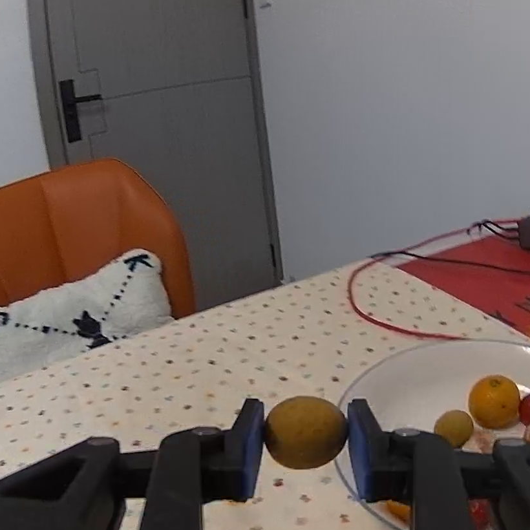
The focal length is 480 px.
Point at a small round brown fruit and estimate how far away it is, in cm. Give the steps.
Pixel: (305, 432)
Edge pixels: (305, 396), (305, 468)
Size in pixels = 468 - 396 = 72 px
Real size ~ 2.2 cm
Distance from the camera = focal length * real size / size in pixels = 480 * 2.2 / 72 = 14.7 cm
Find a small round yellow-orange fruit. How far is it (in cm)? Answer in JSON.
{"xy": [495, 400], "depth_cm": 31.6}
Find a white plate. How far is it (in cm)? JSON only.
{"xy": [409, 388], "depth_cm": 35.6}
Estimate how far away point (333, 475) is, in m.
0.31
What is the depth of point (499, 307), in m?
0.51
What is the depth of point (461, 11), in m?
0.91
